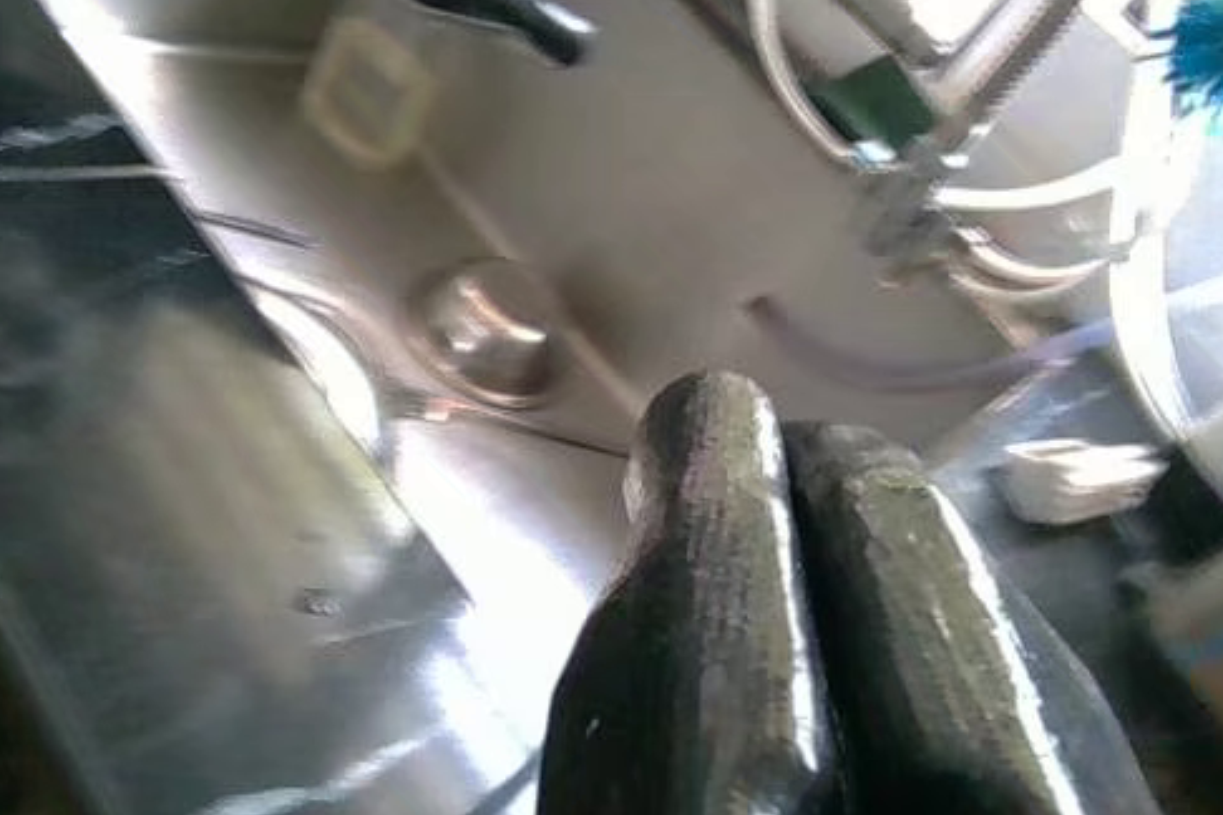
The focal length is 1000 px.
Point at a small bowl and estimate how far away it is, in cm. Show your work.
Position in the image: (484, 323)
Edge pixels: (439, 279), (549, 389)
Apparent size = sqrt((549 - 439)^2 + (389 - 279)^2) = 156 px
Actual size: about 10.0 cm
Depth = focal length * actual size / apparent size = 1000 * 10.0 / 156 = 64.1 cm
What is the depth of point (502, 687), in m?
0.206
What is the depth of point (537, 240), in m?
0.728
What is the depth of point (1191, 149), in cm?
41.9
